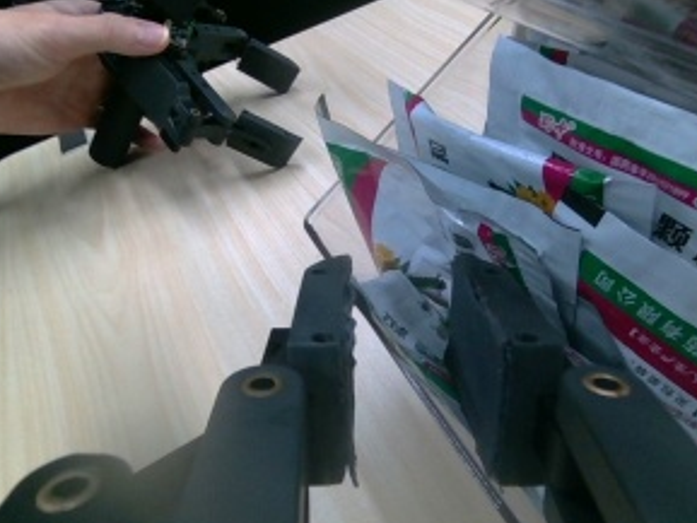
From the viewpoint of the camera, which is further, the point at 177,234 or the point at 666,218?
the point at 177,234

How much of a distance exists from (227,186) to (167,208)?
0.039 metres

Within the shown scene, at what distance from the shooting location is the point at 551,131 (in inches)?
4.36

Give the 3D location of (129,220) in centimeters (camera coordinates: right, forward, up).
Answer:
(-13.4, 32.3, 2.5)

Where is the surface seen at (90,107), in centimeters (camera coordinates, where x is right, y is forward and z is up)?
(-16.7, 34.2, 10.0)

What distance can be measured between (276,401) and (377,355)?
15.6cm

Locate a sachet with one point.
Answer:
(413,239)

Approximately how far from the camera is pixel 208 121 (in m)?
0.288

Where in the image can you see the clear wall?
(377, 295)

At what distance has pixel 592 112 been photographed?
0.100 metres

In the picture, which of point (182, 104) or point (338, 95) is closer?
point (182, 104)

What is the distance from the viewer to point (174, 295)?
0.882ft

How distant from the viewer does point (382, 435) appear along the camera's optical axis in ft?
0.639

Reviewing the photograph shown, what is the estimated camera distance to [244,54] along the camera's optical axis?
37.4cm

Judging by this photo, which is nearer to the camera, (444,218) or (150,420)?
(444,218)

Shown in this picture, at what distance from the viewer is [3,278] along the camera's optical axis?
312 mm

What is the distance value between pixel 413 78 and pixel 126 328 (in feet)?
0.826

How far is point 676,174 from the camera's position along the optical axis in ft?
0.309

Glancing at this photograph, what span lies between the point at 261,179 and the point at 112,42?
106 mm
